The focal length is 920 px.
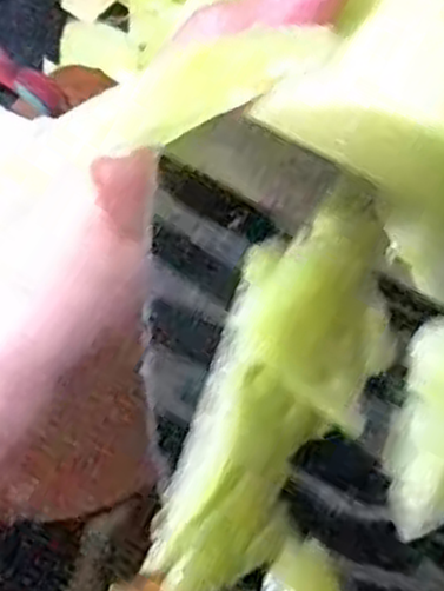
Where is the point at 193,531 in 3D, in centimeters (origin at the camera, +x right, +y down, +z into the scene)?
(-0.4, 3.0, 12.2)

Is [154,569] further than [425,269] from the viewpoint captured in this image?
No

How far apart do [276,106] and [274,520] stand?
61 mm

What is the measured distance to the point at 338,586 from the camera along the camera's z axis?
0.426 ft

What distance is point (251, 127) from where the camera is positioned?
13.9cm

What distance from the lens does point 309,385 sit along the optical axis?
0.424ft

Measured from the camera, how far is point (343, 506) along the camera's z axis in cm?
13.4

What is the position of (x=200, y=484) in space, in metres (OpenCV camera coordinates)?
(-0.003, 0.024, 0.124)

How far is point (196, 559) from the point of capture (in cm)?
12.2

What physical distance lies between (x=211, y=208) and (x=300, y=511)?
43 millimetres

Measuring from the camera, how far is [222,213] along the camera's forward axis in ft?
0.44

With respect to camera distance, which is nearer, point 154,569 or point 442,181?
point 154,569

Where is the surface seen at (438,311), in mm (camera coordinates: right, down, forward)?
(33, 2, 145)

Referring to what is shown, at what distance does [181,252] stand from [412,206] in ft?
0.13

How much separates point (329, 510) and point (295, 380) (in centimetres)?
1.9

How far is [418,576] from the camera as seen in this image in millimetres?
136

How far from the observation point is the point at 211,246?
0.436ft

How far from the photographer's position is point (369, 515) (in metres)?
0.14
